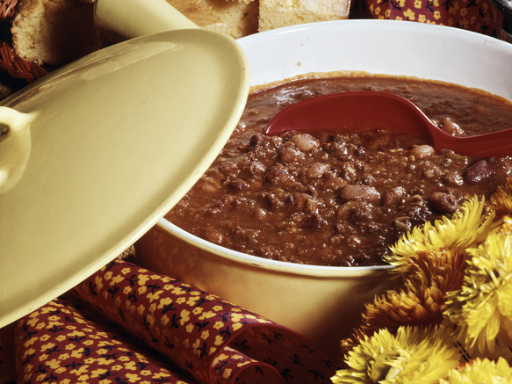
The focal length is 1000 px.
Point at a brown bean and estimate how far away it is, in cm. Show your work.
Pixel: (360, 192)
Edges: (340, 191), (379, 194)
Span in the image = √((379 − 340)² + (194 − 191)²) = 39 px
Real span ≈ 2.0 cm
Distance from the camera = focal length × real span ÷ span in the image = 1000 × 2.0 ÷ 39 = 51.3 cm
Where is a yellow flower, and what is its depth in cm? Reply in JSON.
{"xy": [501, 288], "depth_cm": 32.2}
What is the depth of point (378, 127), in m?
0.553
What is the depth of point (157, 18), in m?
0.479
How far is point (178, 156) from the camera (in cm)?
37.7
